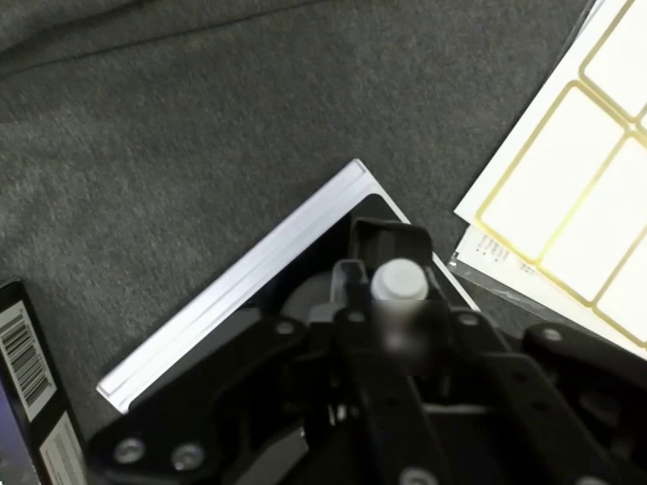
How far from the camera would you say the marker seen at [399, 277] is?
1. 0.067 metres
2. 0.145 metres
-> 2
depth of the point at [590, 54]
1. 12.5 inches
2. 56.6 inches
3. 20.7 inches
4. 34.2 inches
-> 1
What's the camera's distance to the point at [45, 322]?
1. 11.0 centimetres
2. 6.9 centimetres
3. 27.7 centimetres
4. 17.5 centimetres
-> 3
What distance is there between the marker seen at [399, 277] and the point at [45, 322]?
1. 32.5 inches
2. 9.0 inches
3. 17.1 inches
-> 2
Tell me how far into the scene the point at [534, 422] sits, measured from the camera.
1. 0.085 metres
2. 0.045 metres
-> 1
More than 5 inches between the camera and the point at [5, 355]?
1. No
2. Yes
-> 2
